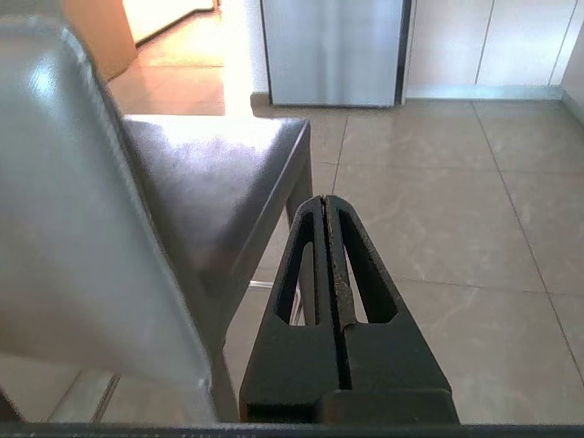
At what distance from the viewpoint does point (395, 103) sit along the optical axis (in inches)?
75.42

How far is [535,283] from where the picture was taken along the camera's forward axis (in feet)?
3.38

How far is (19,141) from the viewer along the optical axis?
0.611 feet

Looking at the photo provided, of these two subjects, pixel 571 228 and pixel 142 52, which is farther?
pixel 142 52

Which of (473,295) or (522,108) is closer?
(473,295)

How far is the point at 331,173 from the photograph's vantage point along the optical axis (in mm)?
1508

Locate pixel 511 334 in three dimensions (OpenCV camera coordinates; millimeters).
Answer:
(520, 273, 916)

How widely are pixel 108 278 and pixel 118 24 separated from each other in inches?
115.72

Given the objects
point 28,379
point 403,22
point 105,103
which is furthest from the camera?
point 403,22

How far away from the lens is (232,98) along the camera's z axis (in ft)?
7.12

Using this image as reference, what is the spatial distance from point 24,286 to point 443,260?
105.4cm

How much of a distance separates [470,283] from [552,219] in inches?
16.60

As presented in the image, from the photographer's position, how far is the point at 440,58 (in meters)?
1.81

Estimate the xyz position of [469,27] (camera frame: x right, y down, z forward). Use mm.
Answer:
(779, -840, 1708)

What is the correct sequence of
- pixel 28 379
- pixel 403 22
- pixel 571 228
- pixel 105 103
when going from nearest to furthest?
pixel 105 103, pixel 28 379, pixel 571 228, pixel 403 22

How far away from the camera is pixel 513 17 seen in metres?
1.65

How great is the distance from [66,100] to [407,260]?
1.06 metres

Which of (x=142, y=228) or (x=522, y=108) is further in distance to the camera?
(x=522, y=108)

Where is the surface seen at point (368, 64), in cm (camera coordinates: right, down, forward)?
(35.8, -70.7, 180.3)

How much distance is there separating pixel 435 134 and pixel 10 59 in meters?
1.73

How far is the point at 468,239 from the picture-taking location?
1.18 metres

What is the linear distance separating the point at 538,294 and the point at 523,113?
3.758 ft

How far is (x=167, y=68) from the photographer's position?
2687 mm
